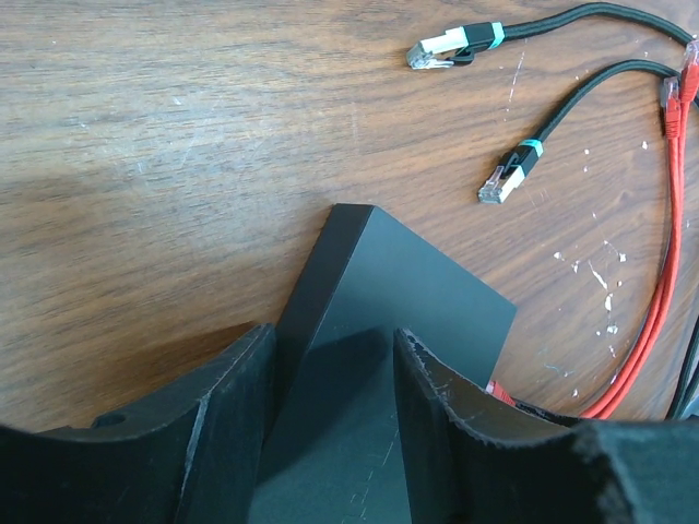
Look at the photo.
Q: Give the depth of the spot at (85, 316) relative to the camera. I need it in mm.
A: 121 millimeters
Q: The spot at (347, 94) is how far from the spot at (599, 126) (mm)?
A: 191 millimeters
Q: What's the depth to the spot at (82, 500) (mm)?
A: 47 millimeters
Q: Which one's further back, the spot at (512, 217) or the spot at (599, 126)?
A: The spot at (599, 126)
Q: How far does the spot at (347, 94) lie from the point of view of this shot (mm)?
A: 160 millimeters
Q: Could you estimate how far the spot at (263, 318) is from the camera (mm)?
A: 153 millimeters
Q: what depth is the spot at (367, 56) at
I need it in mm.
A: 163 millimeters
